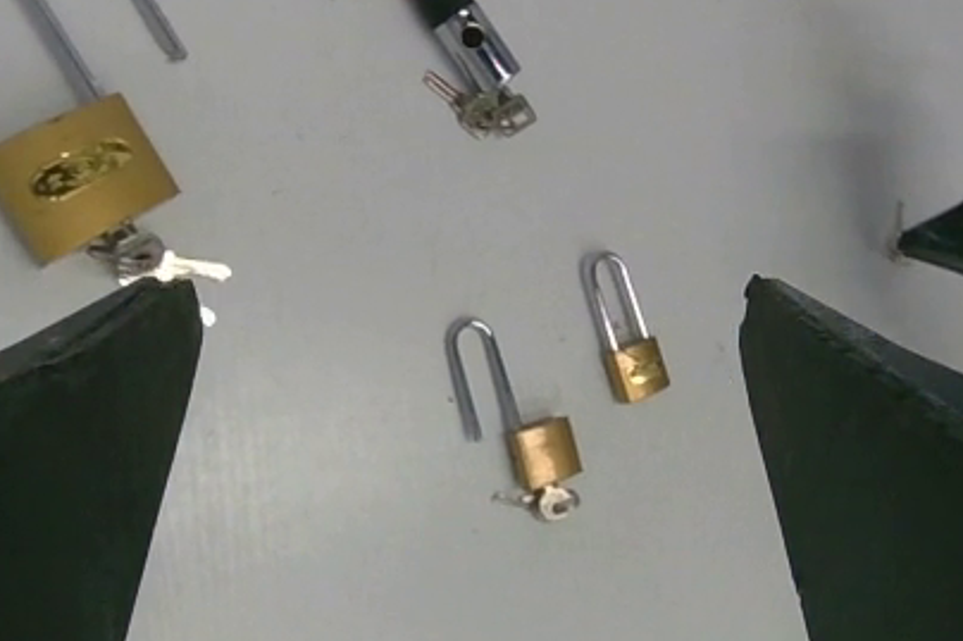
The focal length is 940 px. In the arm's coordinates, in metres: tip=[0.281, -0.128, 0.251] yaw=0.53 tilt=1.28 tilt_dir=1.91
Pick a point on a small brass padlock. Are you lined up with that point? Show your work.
Small brass padlock: pixel (544, 449)
Spot straight below the gripper: (123, 416)
Error right in the picture ≈ 0.179 m
Error up in the picture ≈ -0.003 m
Picture right, in the arm's axes = (cos(yaw), sin(yaw)) = (cos(0.53), sin(0.53)) = (0.863, 0.506)
Picture up, in the arm's axes = (-sin(yaw), cos(yaw)) = (-0.506, 0.863)
Move = error right × picture right + error up × picture up = 0.179 × (0.863, 0.506) + (-0.003) × (-0.506, 0.863) = (0.156, 0.088) m
Goal = tip + move = (0.281, -0.128) + (0.156, 0.088) = (0.437, -0.040) m
Length of the move = √(0.156² + 0.088²) = 0.179 m
Lined up (within 0.02 m)? 0.179 ≥ 0.02, so no
